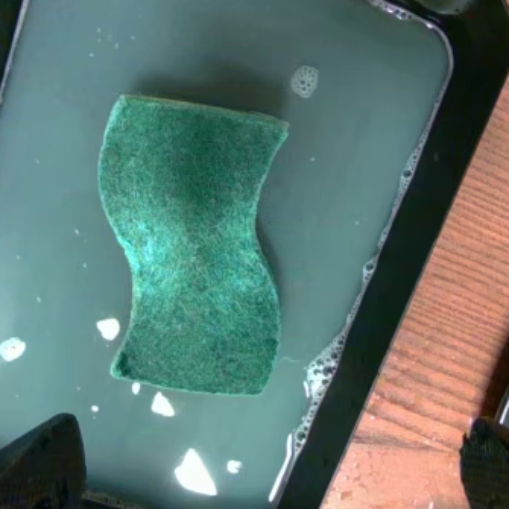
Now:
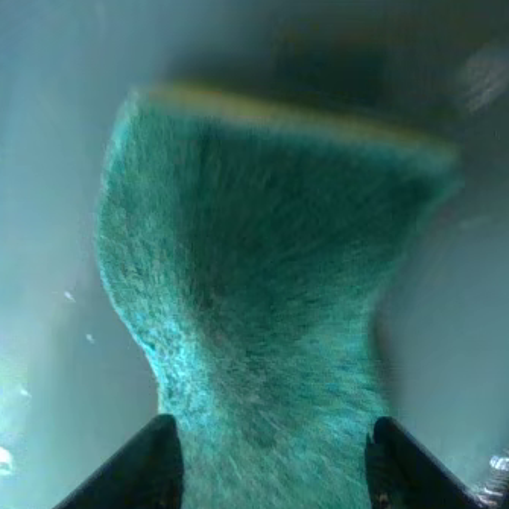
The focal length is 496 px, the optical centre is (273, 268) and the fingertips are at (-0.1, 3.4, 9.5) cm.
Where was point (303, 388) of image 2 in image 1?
[220, 256]
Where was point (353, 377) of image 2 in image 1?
[249, 254]
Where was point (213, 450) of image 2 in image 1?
[169, 302]
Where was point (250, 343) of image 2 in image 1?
[189, 224]
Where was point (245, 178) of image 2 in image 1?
[182, 134]
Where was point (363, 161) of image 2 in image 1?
[241, 124]
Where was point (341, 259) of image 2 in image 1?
[234, 175]
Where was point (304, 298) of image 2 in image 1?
[217, 198]
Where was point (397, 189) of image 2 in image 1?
[259, 137]
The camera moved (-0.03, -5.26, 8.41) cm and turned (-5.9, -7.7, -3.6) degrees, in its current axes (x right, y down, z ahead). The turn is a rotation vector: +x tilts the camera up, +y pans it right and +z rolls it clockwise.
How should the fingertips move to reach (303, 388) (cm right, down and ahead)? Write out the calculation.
Same point in image 1: (220, 256)
Lens distortion: small
Without the rotation = (220, 256) rotated by (5.9, 7.7, 3.6) degrees = (289, 204)
Disparity in y = 204 - 388 = -184 px
Pixels from centre = 204 - 268 = -64 px
Depth = (focal length * move down - pixels from centre * move ahead) / disparity = (496 * (-5.26) - (-64) * 8.41) / (-184) = (-2608.96 - (-538.24)) / (-184) = -2070.72 / (-184) = 11.3 cm
Right of the camera = (x - centre x) * depth / focal length = (303 - 273) * 11.3 / 496 = 0.7 cm
Down from the camera = (y - centre y) * depth / focal length = (388 - 268) * 11.3 / 496 = 2.7 cm
From the fingertips = (right, down, depth) - fingertips = (0.7, 2.7, 11.3) - (-0.1, 3.4, 9.5) = (0.8, -0.7, 1.8) cm
Is that point where the fingertips would close? no
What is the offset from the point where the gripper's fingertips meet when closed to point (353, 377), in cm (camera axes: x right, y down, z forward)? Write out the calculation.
Same point in image 1: (249, 254)
Lens distortion: small
Without the rotation = (249, 254) rotated by (5.9, 7.7, 3.6) degrees = (318, 203)
Disparity in y = 203 - 377 = -174 px
Pixels from centre = 203 - 268 = -65 px
Depth = (focal length * move down - pixels from centre * move ahead) / disparity = (496 * (-5.26) - (-65) * 8.41) / (-174) = (-2608.96 - (-546.65)) / (-174) = -2062.31 / (-174) = 11.9 cm
Right of the camera = (x - centre x) * depth / focal length = (353 - 273) * 11.9 / 496 = 1.9 cm
Down from the camera = (y - centre y) * depth / focal length = (377 - 268) * 11.9 / 496 = 2.6 cm
From the fingertips = (right, down, depth) - fingertips = (1.9, 2.6, 11.9) - (-0.1, 3.4, 9.5) = (2.0, -0.8, 2.4) cm
Is that point where the fingertips would close? no
